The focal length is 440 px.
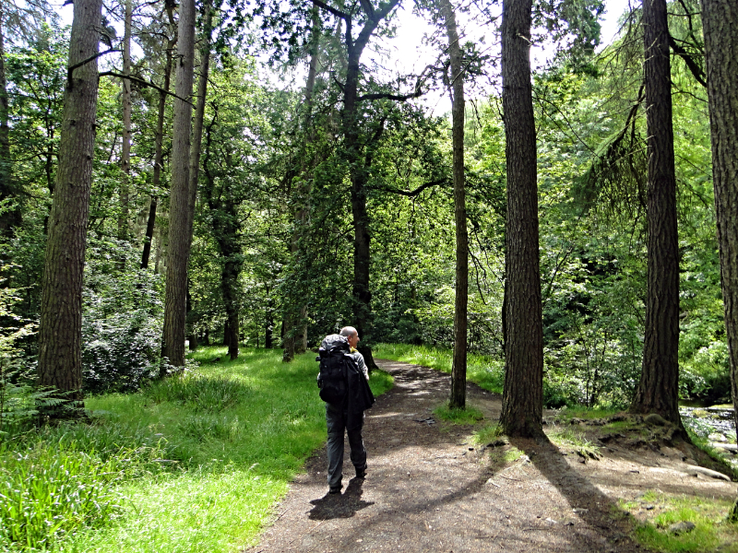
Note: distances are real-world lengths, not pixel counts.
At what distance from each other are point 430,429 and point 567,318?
6.33 m

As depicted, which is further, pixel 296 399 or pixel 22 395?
pixel 296 399

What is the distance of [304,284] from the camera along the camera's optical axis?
12.1 m

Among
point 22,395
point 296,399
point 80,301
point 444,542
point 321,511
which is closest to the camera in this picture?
point 444,542

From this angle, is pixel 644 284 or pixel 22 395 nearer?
pixel 22 395

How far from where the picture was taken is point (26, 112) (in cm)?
1185

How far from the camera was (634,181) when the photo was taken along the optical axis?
9016 mm

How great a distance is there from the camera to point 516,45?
6484 mm

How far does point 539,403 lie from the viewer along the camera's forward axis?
637 centimetres

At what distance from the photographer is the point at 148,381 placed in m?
9.48

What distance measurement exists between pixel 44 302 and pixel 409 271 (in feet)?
32.9

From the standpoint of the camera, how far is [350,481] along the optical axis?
534 cm

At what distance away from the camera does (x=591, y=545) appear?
11.7 feet

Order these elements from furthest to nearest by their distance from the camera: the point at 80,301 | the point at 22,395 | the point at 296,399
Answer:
the point at 296,399, the point at 80,301, the point at 22,395

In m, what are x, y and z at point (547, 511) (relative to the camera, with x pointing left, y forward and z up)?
(-1.72, 4.22, -2.26)

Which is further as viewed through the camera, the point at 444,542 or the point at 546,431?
the point at 546,431

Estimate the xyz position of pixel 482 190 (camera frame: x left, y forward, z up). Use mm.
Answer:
(-2823, 10938, 2155)

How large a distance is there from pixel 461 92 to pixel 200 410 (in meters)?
7.51

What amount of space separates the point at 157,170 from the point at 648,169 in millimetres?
16794

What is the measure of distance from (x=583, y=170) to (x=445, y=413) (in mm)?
6403

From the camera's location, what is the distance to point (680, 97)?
9.14 meters

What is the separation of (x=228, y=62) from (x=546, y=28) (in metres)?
6.09

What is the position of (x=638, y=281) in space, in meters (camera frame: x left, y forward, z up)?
(-5.98, 9.70, -0.11)
